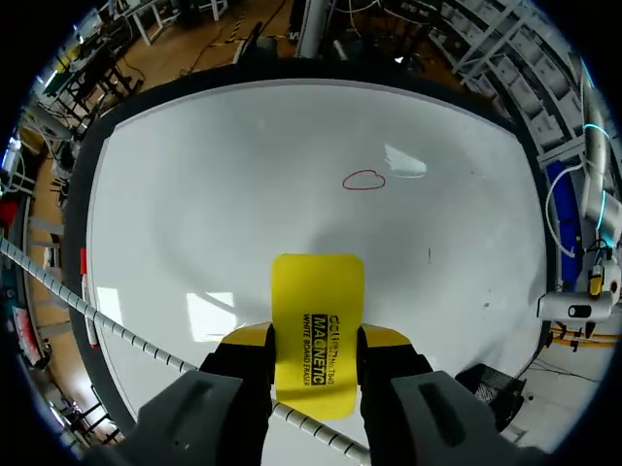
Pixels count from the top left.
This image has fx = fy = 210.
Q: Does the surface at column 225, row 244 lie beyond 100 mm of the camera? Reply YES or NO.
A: YES
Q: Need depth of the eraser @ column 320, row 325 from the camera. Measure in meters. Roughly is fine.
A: about 0.09 m
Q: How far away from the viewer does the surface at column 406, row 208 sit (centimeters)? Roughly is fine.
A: about 20 cm
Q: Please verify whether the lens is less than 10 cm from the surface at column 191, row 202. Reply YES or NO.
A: NO
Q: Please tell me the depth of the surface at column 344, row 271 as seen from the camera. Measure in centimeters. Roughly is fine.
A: about 10 cm
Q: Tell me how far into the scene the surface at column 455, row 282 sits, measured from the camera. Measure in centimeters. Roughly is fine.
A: about 20 cm
